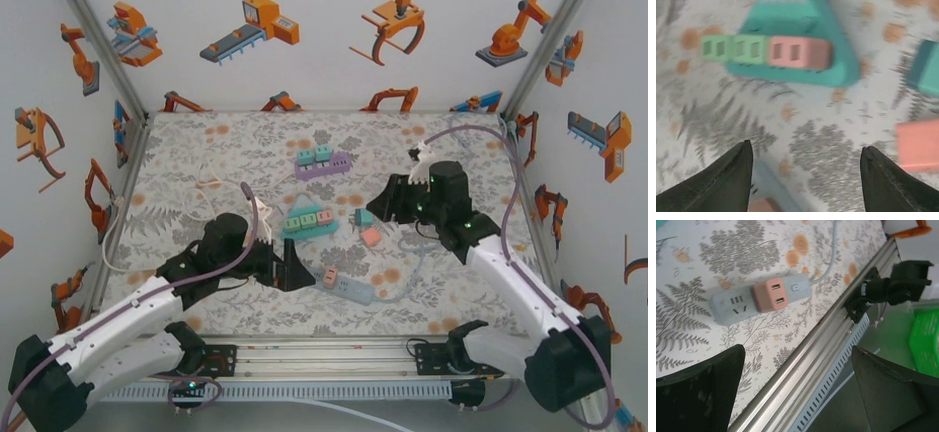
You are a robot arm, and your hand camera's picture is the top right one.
Guess how far point (726, 167) is from the lens. In cm, please. -> 11.4
Work out how far point (831, 177) is from the camera's viewpoint. In cm, please. -> 34.5
So how far away from us is point (821, 113) in this picture, in cm? -> 36.1
Tell me: point (688, 107) or point (813, 199), which is nearer the camera? -> point (813, 199)
